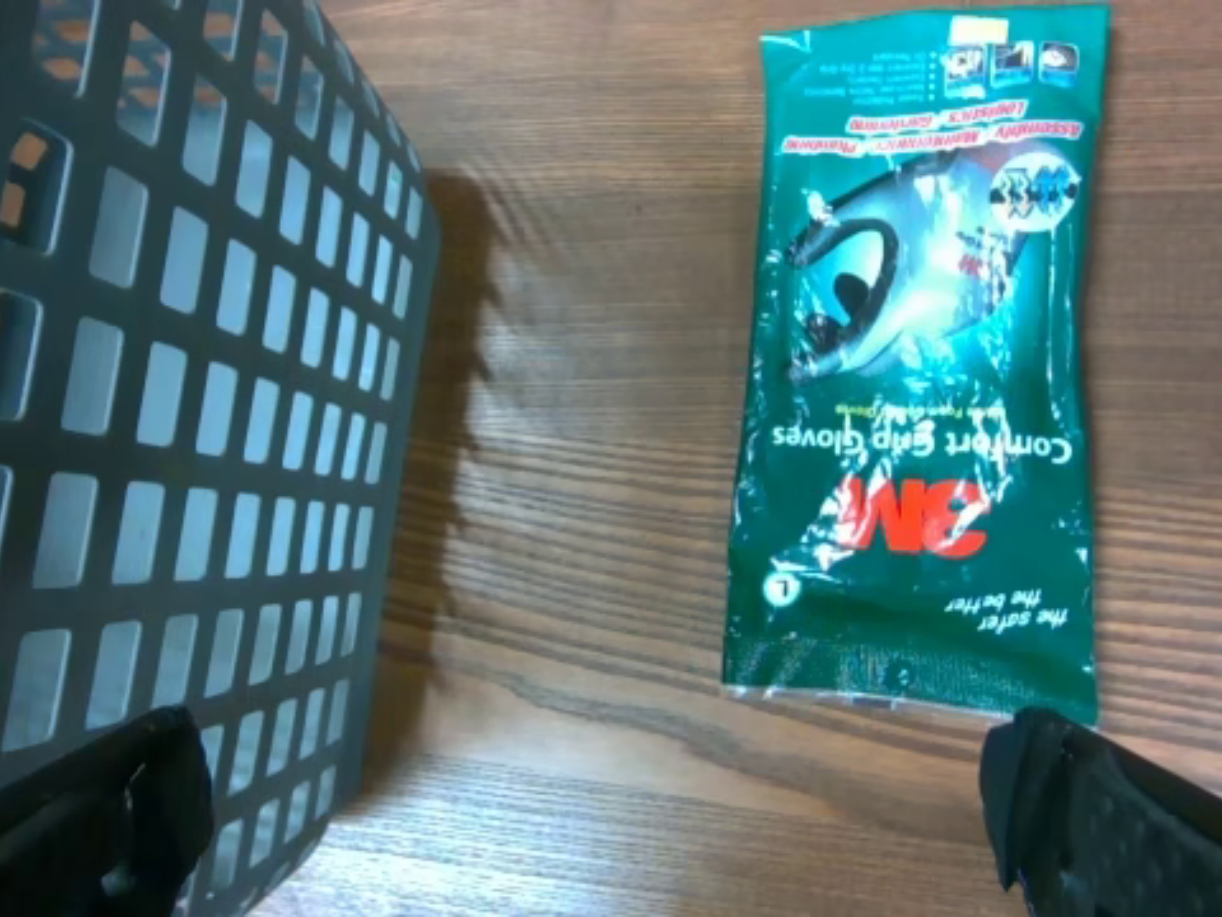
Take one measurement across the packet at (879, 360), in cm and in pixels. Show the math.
True size ~ 12.8 cm
Edge pixels: (751, 359), (1077, 364)
Size in the image = sqrt((1077 - 751)**2 + (364 - 359)**2) = 326 px
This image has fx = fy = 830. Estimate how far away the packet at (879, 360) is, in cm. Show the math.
Distance = focal length * true size / size in the image = 830 * 12.8 / 326 = 32.6 cm
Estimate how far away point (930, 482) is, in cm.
33.1
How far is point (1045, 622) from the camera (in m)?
0.315
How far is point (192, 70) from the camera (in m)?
0.213
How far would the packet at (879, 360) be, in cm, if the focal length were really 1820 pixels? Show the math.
Distance = focal length * true size / size in the image = 1820 * 12.8 / 326 = 71.5 cm
